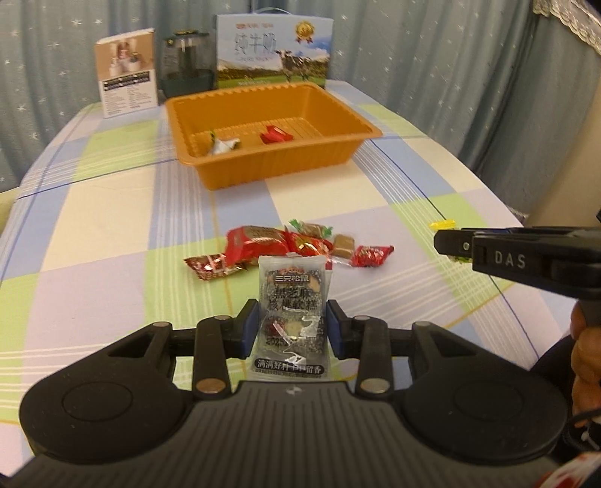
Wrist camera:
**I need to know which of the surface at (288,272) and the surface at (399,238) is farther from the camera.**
The surface at (399,238).

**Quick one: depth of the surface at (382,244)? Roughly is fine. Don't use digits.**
Thirty centimetres.

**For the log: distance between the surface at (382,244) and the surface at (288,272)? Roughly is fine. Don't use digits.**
Seventeen centimetres.

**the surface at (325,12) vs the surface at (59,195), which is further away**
The surface at (325,12).

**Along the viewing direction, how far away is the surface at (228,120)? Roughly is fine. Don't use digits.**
Forty-four centimetres.

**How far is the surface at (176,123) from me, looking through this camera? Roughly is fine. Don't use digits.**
Thirty-three centimetres.

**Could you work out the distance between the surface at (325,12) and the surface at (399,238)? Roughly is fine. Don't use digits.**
Seventy-six centimetres.

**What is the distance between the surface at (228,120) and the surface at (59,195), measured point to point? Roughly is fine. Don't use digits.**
Thirty centimetres.

